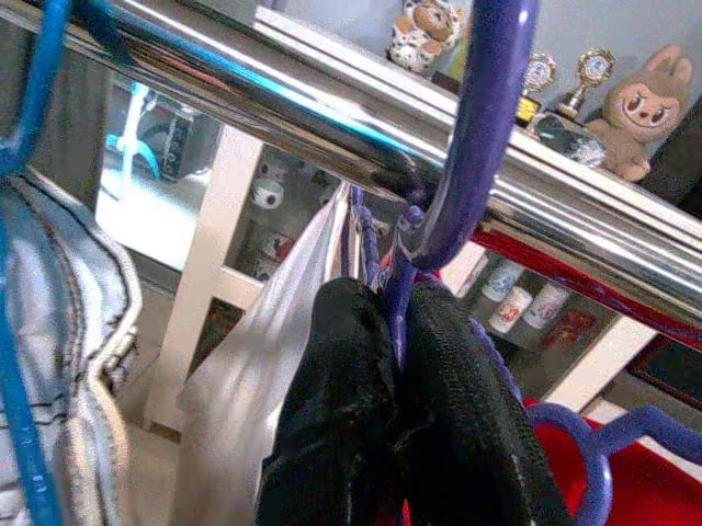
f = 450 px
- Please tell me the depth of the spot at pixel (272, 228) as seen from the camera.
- 32.1 inches
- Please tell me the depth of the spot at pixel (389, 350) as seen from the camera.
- 2.7 inches
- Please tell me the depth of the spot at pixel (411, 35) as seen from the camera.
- 31.8 inches
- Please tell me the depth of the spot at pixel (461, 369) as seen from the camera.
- 2.5 inches
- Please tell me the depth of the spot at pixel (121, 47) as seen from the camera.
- 4.0 inches
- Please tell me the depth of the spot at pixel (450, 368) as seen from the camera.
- 2.5 inches
